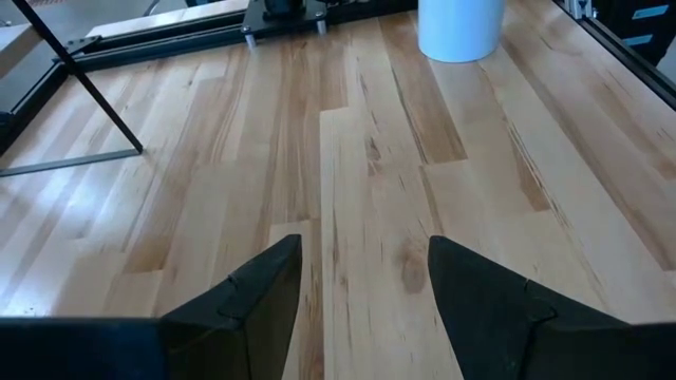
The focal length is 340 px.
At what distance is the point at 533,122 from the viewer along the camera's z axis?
0.32 m

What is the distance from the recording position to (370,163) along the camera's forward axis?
1.059 ft

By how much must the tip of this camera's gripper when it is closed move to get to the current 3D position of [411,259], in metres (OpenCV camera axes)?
(0.043, 0.030, 0.145)

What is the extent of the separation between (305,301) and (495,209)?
0.16 meters

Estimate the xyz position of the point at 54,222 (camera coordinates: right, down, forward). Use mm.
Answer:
(-289, 30, 343)

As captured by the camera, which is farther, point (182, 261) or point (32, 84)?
point (32, 84)

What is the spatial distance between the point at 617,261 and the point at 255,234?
0.27 meters

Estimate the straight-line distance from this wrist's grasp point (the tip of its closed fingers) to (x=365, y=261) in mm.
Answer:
153

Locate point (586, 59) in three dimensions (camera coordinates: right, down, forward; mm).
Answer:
(266, -144, 366)

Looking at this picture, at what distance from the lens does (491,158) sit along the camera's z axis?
301mm

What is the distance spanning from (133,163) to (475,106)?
1.237 feet

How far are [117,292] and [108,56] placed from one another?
44.2 cm

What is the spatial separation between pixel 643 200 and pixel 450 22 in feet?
0.81

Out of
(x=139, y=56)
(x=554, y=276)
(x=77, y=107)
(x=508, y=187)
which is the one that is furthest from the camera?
(x=139, y=56)

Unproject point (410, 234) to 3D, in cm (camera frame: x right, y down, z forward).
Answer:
(5.4, 3.3, 26.7)

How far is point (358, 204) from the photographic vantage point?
29.4 centimetres

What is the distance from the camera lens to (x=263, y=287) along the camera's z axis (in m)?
0.07

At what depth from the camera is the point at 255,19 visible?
51.4 cm

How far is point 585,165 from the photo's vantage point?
11.04 inches

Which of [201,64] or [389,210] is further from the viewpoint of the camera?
[201,64]

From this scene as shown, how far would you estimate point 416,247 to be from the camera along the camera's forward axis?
25.9 cm

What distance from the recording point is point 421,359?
0.690 ft

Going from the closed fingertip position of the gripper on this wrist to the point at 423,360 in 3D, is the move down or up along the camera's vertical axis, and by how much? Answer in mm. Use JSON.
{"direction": "down", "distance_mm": 84}

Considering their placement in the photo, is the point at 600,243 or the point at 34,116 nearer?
the point at 600,243

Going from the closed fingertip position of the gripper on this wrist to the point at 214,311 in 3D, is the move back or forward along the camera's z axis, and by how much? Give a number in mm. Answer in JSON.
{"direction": "back", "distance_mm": 50}

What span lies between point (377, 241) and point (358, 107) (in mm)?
173

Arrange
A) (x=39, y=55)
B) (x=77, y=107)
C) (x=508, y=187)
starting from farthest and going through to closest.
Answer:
1. (x=39, y=55)
2. (x=77, y=107)
3. (x=508, y=187)
